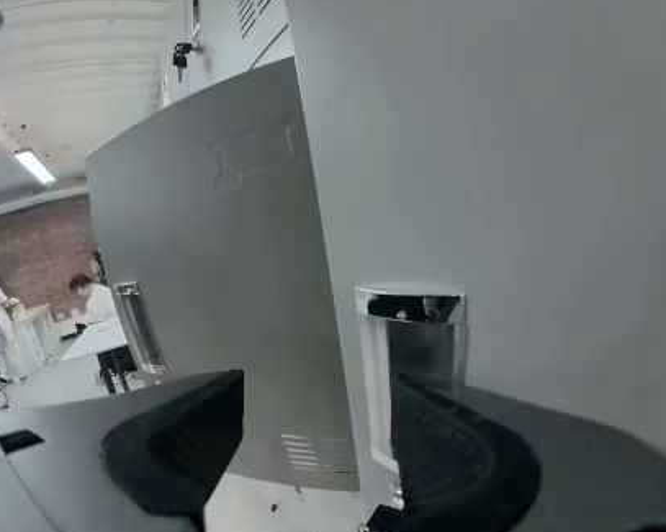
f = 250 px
Can you measure the spot at pixel x=287, y=218 to the spot at pixel x=236, y=284 in metres? A rough figure will do.
I'd say 0.07 m.
Work out how far the spot at pixel x=287, y=218 is from the camera's viewpoint. Give it in metres. A rough figure will do.
I'd say 0.17 m.
Need depth of the spot at pixel x=488, y=287 from the camera. Give it in metres. A rough figure will do.
Approximately 0.10 m.
Compare the depth of the spot at pixel x=144, y=328 and the spot at pixel x=236, y=284. Which is farther?
Looks like the spot at pixel x=144, y=328.
Which has the larger depth value, the spot at pixel x=94, y=378 or the spot at pixel x=213, y=225?
Probably the spot at pixel x=94, y=378.
Guess how far the spot at pixel x=99, y=213 is from the lens. Give it in metres. A rough figure will do.
That's 0.19 m.
